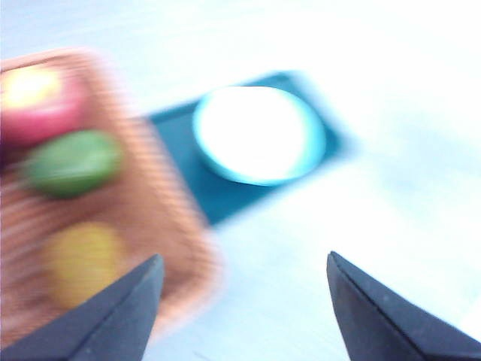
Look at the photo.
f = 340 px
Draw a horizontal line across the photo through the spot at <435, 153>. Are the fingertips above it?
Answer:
no
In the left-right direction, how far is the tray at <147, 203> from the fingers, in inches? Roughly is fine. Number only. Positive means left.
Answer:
4
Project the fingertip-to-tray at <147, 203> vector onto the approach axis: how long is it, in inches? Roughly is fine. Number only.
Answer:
8
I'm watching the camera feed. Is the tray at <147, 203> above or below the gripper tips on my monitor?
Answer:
above
